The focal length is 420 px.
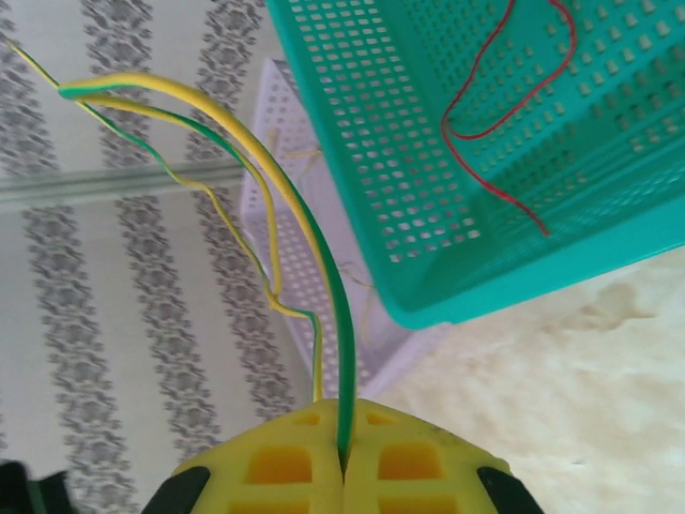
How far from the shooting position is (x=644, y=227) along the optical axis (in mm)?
149

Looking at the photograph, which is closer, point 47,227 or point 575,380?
point 575,380

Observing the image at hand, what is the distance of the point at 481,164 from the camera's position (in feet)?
1.081

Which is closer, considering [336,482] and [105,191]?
[336,482]

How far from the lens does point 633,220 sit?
0.499 feet

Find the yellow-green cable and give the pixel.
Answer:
[321,257]

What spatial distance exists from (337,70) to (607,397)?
31.7 centimetres

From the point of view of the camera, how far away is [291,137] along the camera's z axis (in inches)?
21.19

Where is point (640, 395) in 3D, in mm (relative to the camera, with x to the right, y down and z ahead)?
(189, 85, 264)

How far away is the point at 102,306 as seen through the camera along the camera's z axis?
67.0 cm

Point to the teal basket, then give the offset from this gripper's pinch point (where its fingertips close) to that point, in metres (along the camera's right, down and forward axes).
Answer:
(375, 161), offset (0.025, -0.113, 0.235)

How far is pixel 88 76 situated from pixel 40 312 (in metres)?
0.355

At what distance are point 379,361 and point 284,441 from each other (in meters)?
0.463

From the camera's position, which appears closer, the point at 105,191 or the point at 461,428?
the point at 461,428

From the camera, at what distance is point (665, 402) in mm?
252

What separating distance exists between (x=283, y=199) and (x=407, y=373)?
1.032 feet

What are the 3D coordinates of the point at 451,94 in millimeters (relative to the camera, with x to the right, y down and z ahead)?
(88, -135, 339)

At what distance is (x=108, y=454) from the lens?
1.986ft

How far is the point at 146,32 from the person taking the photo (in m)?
0.502
